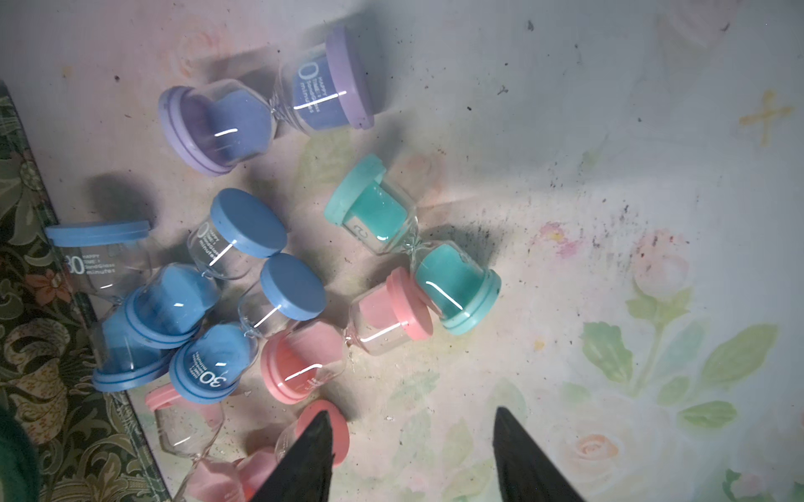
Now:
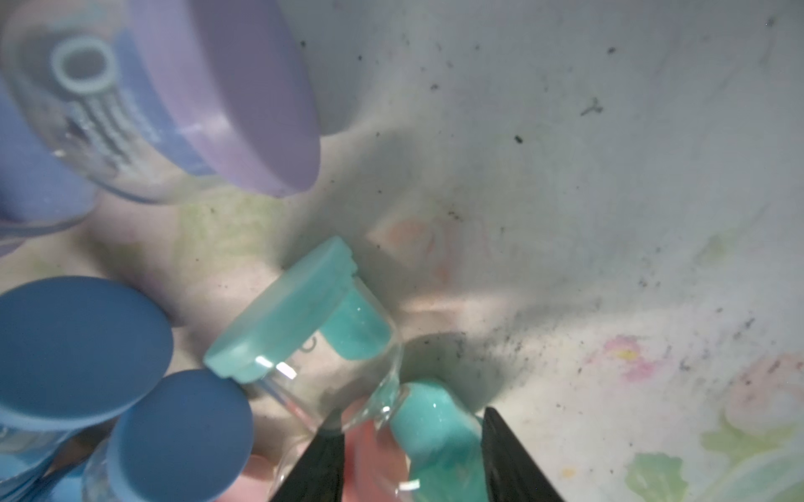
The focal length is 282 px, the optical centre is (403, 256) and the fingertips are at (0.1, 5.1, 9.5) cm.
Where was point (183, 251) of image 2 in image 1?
[297, 182]
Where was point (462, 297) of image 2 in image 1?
[449, 201]
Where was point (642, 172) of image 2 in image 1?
[535, 119]
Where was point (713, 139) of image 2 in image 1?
[566, 100]
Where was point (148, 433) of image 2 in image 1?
[278, 270]
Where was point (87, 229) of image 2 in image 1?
[250, 173]
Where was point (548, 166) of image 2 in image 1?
[486, 120]
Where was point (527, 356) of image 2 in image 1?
[494, 242]
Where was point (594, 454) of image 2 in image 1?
[554, 325]
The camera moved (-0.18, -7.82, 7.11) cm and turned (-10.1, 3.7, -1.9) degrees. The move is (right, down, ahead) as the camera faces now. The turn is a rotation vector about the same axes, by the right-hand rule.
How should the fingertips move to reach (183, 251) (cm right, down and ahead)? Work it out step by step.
Same point in image 1: (297, 182)
Lens distortion: small
Corrected for the turn = (297, 182) rotated by (10.1, -3.7, 1.9) degrees = (271, 118)
Parallax in y = 118 - 251 = -133 px
Pixels from centre = 118 - 256 = -138 px
Depth = (focal length × move down - pixels from centre × move ahead) / parallax = (282 × (-7.82) - (-138) × 7.11) / (-133) = (-2205.24 - (-981.18)) / (-133) = -1224.06 / (-133) = 9.2 cm
Right of the camera = (x - centre x) × depth / focal length = (183 - 403) × 9.2 / 282 = -7.2 cm
Down from the camera = (y - centre y) × depth / focal length = (251 - 256) × 9.2 / 282 = -0.2 cm
Offset = (right, down, depth) - fingertips = (-7.2, -0.2, 9.2) - (0.1, 5.1, 9.5) = (-7.3, -5.3, -0.3) cm
If I closed now, would that point be between the fingertips? no
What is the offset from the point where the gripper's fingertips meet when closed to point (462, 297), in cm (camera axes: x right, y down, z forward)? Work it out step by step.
Same point in image 1: (449, 201)
Lens distortion: small
Corrected for the turn = (449, 201) rotated by (10.1, -3.7, 1.9) degrees = (435, 149)
Parallax in y = 149 - 297 = -148 px
Pixels from centre = 149 - 256 = -107 px
Depth = (focal length × move down - pixels from centre × move ahead) / parallax = (282 × (-7.82) - (-107) × 7.11) / (-148) = (-2205.24 - (-760.77)) / (-148) = -1444.47 / (-148) = 9.8 cm
Right of the camera = (x - centre x) × depth / focal length = (462 - 403) × 9.8 / 282 = 2.1 cm
Down from the camera = (y - centre y) × depth / focal length = (297 - 256) × 9.8 / 282 = 1.4 cm
Offset = (right, down, depth) - fingertips = (2.1, 1.4, 9.8) - (0.1, 5.1, 9.5) = (2.0, -3.7, 0.3) cm
If I closed now, would that point be between the fingertips? no
